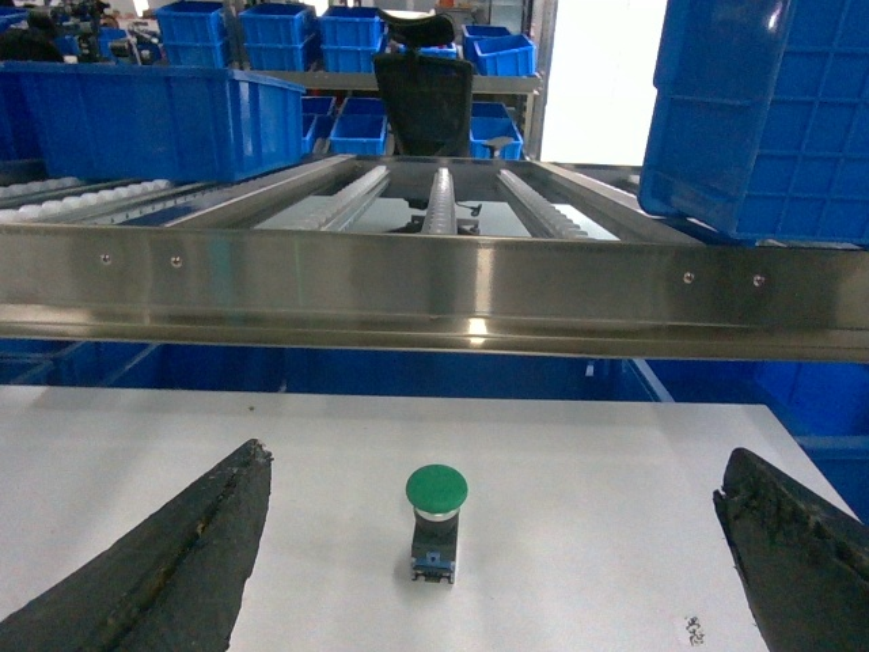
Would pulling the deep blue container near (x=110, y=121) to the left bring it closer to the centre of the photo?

no

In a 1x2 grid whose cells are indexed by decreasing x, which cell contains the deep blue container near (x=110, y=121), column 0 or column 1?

column 1

